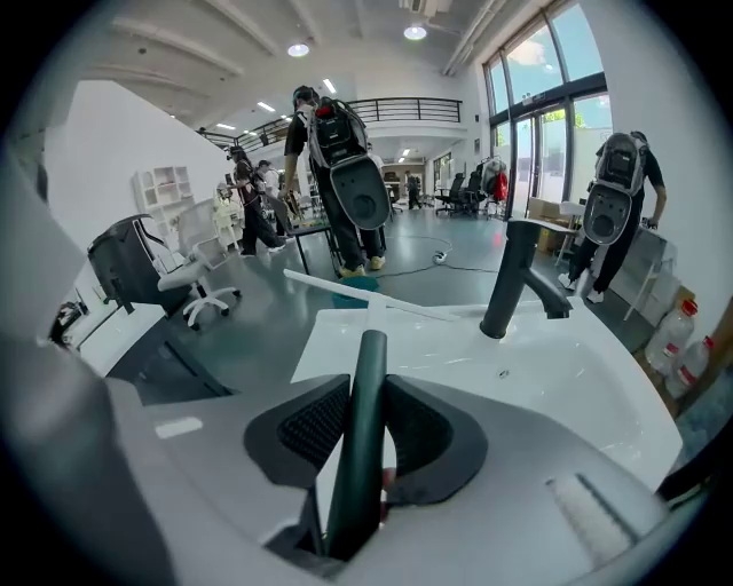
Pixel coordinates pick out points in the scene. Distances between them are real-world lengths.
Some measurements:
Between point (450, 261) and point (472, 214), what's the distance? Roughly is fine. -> About 335 cm.
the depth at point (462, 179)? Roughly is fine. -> About 366 cm.
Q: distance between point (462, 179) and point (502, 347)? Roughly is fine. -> About 503 cm.
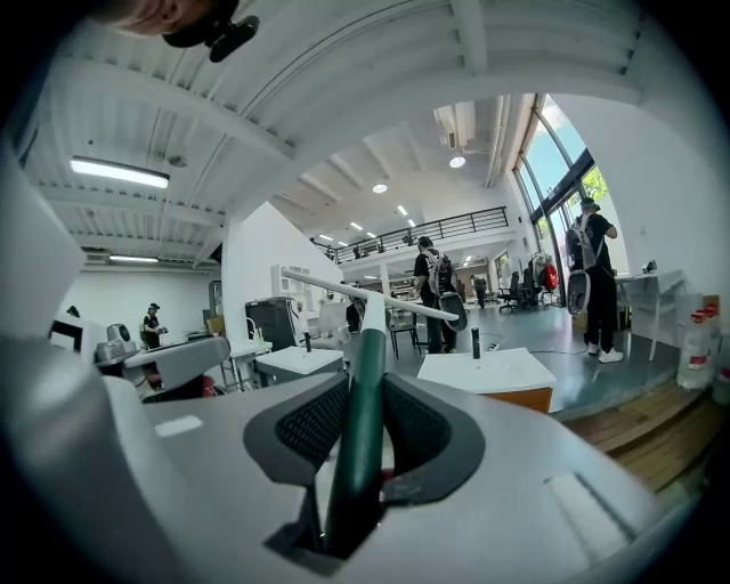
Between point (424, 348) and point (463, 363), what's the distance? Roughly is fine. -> About 186 cm.
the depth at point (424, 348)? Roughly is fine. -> About 257 cm.
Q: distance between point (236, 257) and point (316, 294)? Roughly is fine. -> About 258 cm.
